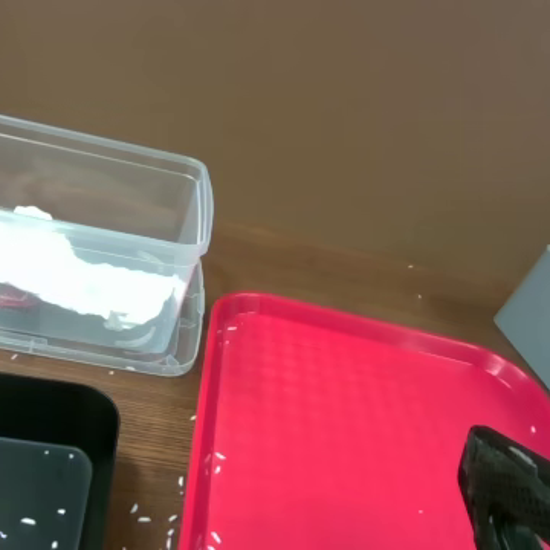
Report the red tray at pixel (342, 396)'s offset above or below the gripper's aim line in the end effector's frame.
0.183 metres down
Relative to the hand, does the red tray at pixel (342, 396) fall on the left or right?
Right
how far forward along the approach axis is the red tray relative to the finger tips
About 0.236 metres
